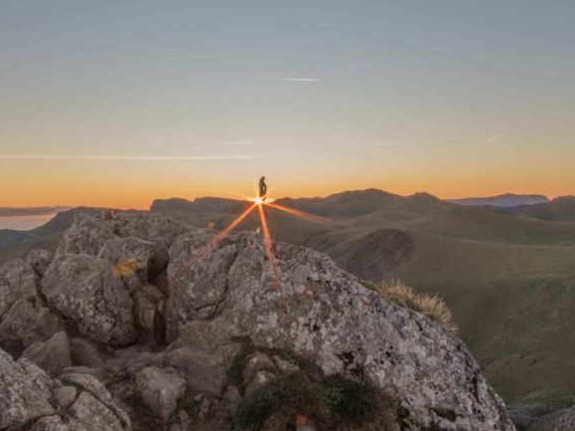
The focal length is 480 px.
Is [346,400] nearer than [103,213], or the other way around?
[346,400]

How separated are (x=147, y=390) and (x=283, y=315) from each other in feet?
15.1

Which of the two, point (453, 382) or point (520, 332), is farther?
point (520, 332)

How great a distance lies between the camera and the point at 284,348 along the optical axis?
587 inches

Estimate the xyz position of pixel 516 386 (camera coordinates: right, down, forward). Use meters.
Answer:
(24.30, 18.19, 50.24)

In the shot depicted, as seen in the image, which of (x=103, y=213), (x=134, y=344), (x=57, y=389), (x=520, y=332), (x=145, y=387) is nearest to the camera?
(x=57, y=389)

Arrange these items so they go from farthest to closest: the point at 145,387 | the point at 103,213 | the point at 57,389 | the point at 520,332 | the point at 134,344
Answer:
1. the point at 520,332
2. the point at 103,213
3. the point at 134,344
4. the point at 145,387
5. the point at 57,389

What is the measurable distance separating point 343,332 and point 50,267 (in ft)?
37.4

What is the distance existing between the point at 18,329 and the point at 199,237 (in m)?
6.92

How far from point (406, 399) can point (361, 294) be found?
357 centimetres

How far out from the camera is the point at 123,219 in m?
23.3

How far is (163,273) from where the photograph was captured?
19.3 metres

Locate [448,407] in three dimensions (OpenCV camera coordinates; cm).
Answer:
(480, 572, 1410)

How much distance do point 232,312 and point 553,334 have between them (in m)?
62.6

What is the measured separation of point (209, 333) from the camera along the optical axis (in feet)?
52.0

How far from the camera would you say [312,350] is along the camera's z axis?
48.5ft

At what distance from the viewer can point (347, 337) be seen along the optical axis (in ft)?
49.2

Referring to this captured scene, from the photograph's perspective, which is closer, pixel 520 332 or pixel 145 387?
pixel 145 387

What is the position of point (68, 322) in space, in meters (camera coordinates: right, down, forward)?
(-7.64, 3.77, 16.91)

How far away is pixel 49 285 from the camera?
17.7m

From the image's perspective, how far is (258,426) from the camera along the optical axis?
11757mm

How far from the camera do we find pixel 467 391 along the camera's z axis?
14729 mm

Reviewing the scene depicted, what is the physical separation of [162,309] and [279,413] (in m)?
7.70
